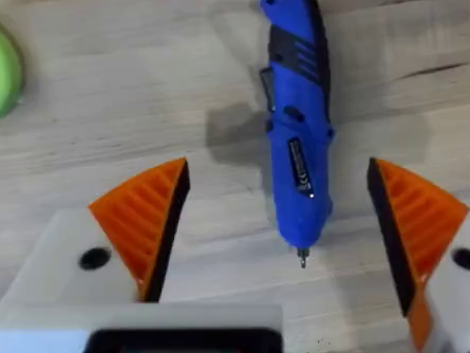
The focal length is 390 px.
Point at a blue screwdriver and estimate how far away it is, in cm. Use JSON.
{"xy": [296, 74], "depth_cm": 28.9}
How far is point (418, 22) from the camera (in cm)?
32.0
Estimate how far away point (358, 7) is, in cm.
31.6
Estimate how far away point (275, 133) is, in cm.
30.0
